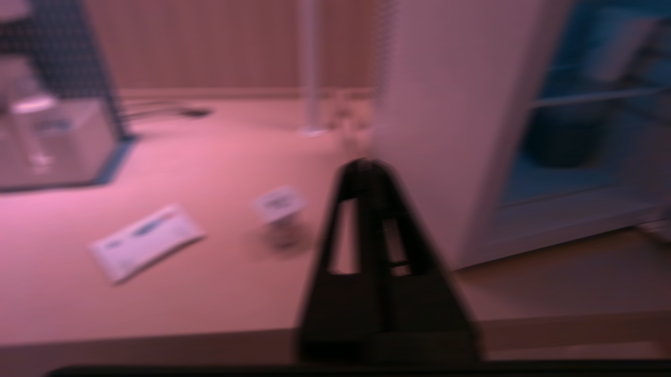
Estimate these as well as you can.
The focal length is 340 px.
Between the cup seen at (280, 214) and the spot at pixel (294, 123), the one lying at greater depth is the spot at pixel (294, 123).
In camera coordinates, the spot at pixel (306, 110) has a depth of 762 mm.
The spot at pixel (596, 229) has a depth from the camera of 504 mm.
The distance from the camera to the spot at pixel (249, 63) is 898 mm.
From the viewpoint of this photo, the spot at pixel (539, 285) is 454 mm away.
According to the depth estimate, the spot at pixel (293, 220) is 489 mm from the camera.
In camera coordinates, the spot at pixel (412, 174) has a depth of 517 mm.
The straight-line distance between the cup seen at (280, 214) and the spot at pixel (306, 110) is 365 mm.
